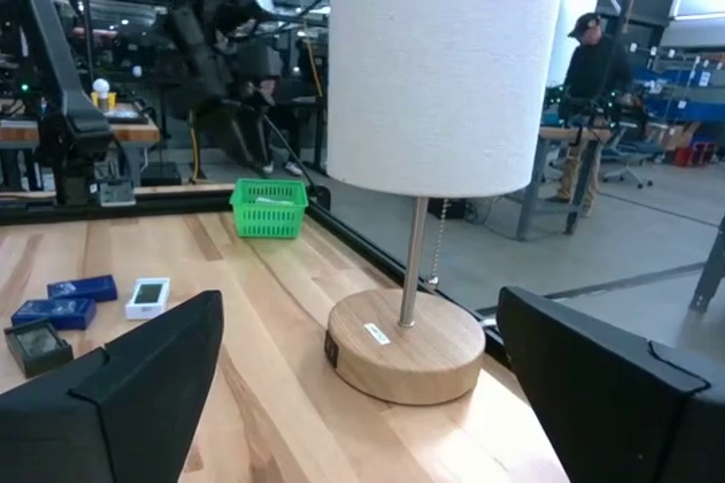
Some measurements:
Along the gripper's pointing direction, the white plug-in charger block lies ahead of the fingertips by 28.4 cm.
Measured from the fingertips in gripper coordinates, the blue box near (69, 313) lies 25.1 cm to the left, 14.7 cm down and 25.6 cm forward.
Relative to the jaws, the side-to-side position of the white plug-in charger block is 19.0 cm to the left.
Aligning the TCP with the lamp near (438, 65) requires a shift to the right.
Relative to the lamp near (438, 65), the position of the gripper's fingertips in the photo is lower.
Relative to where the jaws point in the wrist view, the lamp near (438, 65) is 6.3 cm up.
